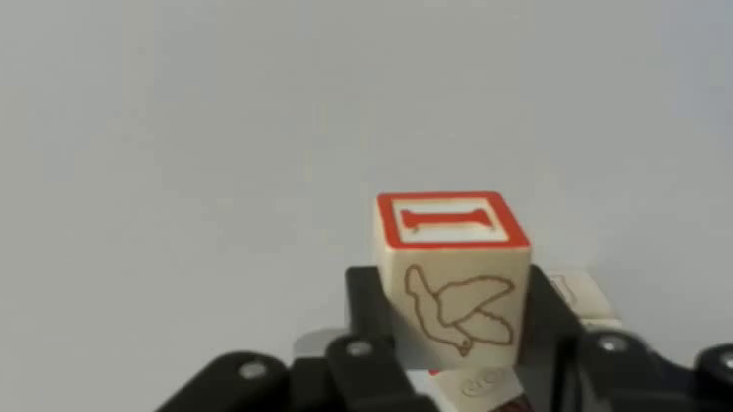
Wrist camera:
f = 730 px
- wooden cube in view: Yes
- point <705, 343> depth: 0.326 metres
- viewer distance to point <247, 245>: 0.268 metres
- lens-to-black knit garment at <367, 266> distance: Black knit garment not found
